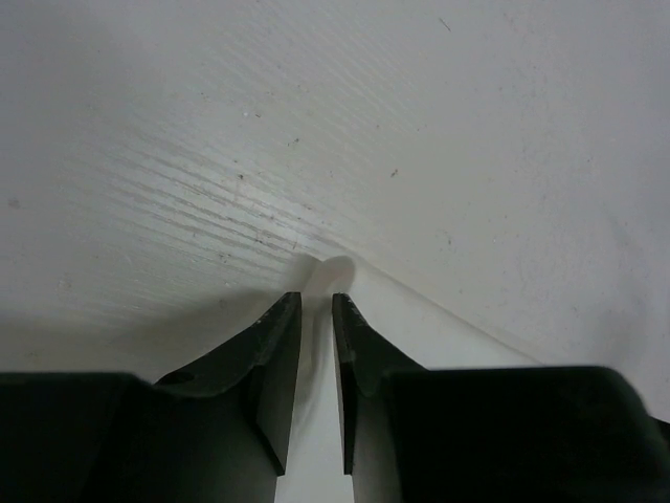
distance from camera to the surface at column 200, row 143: 13.9 cm
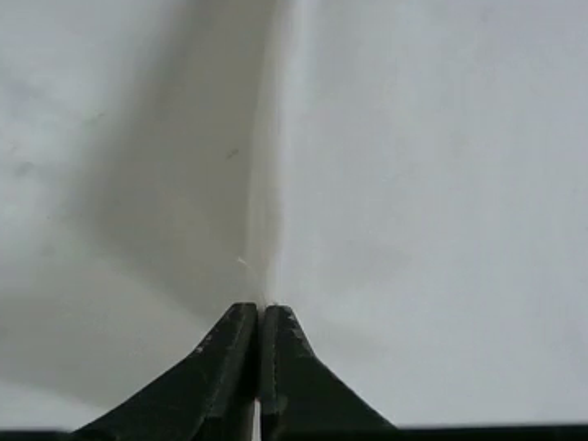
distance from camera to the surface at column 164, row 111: 21.0 cm
